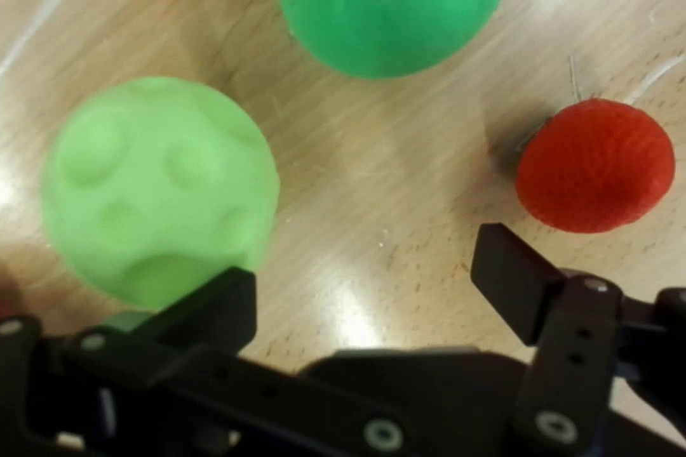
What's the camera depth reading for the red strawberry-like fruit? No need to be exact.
Close to 142 millimetres.
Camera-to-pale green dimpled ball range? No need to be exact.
118 millimetres, roughly.
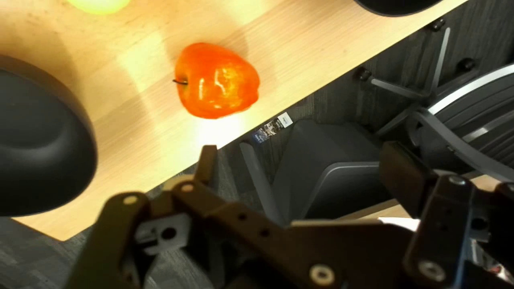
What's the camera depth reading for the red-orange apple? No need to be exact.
Close to 265 millimetres.
